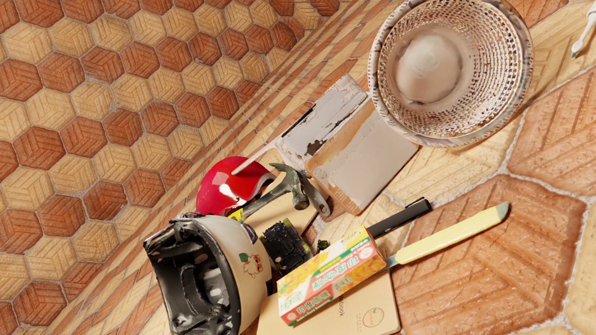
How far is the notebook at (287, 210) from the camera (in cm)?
87.5
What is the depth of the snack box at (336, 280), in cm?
58.9
